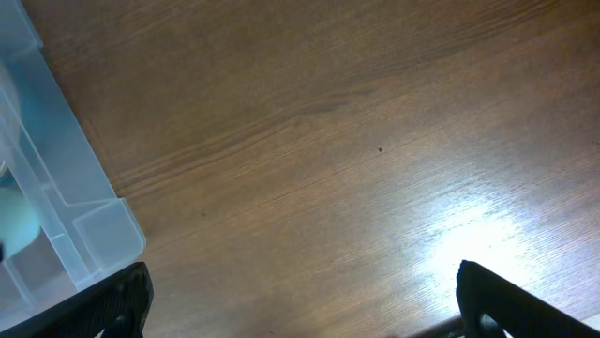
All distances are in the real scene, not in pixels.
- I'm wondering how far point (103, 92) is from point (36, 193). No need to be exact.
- 16 centimetres
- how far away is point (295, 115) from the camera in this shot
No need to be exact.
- 37 centimetres
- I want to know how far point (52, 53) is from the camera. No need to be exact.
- 37 centimetres
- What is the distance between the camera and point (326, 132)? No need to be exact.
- 37 centimetres
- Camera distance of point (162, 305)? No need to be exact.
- 39 centimetres
